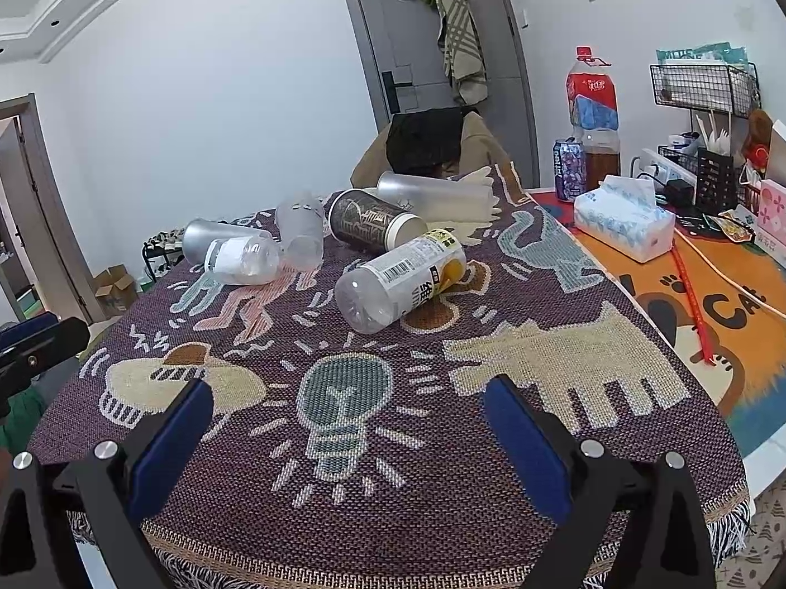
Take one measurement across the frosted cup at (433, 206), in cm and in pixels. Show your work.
Physical size ~ 7.4 cm
Opposite edges: (431, 222), (437, 178)
Size in pixels = sqrt((437 - 431)**2 + (222 - 178)**2) = 44 px
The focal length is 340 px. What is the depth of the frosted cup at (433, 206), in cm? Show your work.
Depth = focal length * physical size / size in pixels = 340 * 7.4 / 44 = 57.2 cm
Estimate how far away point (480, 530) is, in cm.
14.2
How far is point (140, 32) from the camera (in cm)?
149.2
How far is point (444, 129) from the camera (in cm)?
100.8
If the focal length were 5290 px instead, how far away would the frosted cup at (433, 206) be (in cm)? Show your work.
Depth = focal length * physical size / size in pixels = 5290 * 7.4 / 44 = 889.7 cm
